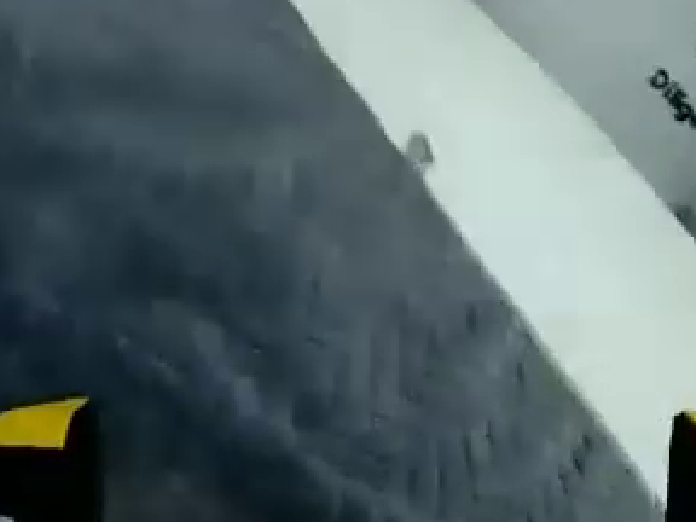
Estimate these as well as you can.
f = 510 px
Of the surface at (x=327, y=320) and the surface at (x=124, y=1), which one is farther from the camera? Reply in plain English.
Of the surface at (x=124, y=1) and the surface at (x=327, y=320), the one with the larger depth is the surface at (x=124, y=1).

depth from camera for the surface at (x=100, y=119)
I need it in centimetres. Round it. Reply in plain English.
The distance between the lens and the surface at (x=100, y=119) is 18 cm.

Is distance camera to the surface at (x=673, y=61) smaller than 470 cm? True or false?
true

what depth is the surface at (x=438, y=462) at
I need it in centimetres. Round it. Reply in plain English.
The camera sees the surface at (x=438, y=462) at a depth of 18 cm.

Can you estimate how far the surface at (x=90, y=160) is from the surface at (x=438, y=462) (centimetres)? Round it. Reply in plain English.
As the crow flies, the surface at (x=438, y=462) to the surface at (x=90, y=160) is 17 cm.

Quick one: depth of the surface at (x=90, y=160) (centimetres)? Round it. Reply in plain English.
As far as I can tell, the surface at (x=90, y=160) is 17 cm from the camera.

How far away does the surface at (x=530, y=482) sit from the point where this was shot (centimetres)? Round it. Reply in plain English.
The camera's distance to the surface at (x=530, y=482) comes out to 19 cm.

